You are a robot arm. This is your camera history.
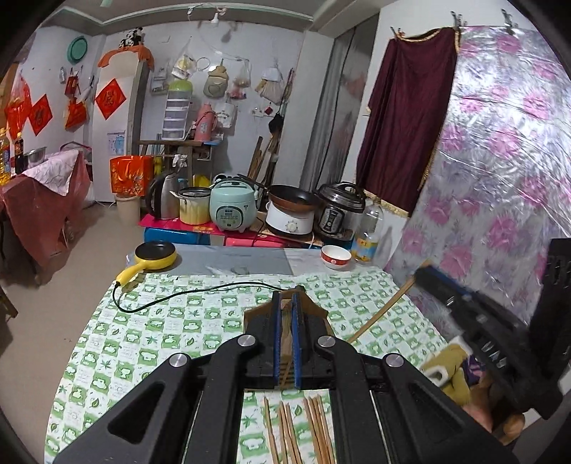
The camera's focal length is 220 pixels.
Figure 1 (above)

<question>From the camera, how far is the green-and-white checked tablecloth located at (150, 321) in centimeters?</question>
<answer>42.1</answer>
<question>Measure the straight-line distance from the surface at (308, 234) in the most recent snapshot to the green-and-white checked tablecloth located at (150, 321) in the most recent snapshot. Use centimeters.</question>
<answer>78.2</answer>
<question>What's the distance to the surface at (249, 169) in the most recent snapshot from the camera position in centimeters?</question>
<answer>238.9</answer>
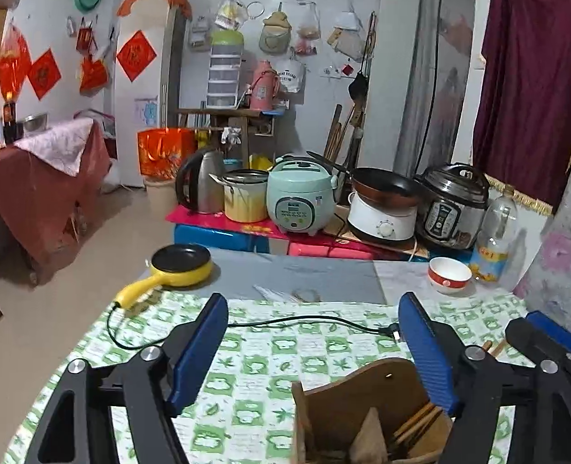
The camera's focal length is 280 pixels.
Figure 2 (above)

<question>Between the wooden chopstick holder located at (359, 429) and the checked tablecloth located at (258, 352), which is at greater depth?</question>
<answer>checked tablecloth</answer>
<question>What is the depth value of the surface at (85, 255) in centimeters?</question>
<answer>140.8</answer>
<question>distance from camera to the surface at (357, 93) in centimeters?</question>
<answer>200.2</answer>
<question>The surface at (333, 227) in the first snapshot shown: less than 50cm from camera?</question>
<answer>no</answer>
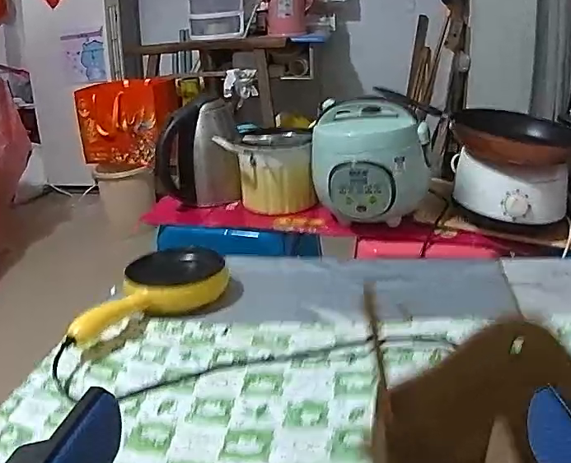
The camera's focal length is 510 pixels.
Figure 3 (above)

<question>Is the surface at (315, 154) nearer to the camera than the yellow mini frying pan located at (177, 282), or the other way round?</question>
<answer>yellow mini frying pan located at (177, 282)</answer>
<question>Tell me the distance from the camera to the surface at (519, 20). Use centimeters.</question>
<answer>192.7</answer>
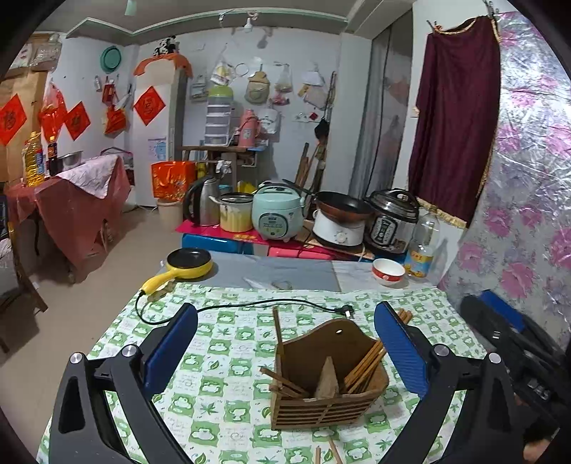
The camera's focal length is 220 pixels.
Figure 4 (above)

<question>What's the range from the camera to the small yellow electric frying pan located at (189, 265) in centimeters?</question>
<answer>62.1</answer>
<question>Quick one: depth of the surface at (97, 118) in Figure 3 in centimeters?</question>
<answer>192.8</answer>
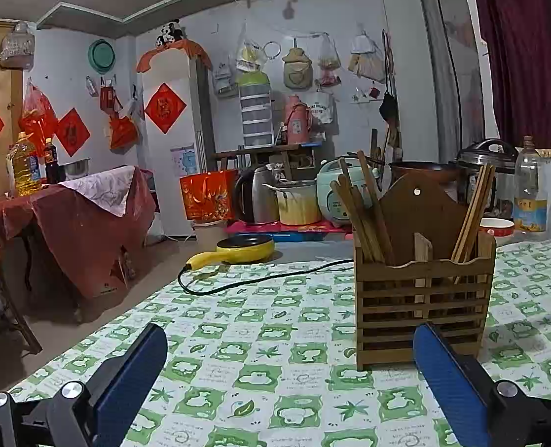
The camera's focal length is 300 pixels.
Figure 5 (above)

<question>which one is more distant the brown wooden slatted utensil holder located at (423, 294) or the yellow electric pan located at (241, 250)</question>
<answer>yellow electric pan</answer>
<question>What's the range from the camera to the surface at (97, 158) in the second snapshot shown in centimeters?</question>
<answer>144.8</answer>
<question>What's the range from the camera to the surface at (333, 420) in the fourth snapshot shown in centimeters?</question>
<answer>25.0</answer>
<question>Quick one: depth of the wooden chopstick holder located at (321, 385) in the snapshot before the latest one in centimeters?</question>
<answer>24.5</answer>
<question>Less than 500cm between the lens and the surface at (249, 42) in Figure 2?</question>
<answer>yes</answer>
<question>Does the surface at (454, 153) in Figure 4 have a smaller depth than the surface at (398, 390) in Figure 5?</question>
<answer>no</answer>
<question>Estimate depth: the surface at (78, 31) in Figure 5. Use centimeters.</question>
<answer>199.5</answer>
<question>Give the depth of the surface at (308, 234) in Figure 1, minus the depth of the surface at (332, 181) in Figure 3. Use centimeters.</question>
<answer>15.6</answer>
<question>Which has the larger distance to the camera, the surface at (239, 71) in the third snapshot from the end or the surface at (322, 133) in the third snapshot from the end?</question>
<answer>surface at (239, 71) in the third snapshot from the end</answer>
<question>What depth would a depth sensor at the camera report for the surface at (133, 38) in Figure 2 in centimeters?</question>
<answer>163.5</answer>
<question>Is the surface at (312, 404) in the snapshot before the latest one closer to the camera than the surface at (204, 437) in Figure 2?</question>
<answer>yes</answer>
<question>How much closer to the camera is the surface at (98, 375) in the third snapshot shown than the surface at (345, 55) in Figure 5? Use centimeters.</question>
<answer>168.9</answer>
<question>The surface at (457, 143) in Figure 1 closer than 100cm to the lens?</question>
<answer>yes</answer>
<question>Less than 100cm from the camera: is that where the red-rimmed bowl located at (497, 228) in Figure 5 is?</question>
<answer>yes</answer>
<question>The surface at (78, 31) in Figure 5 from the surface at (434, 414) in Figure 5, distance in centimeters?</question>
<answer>337.4</answer>
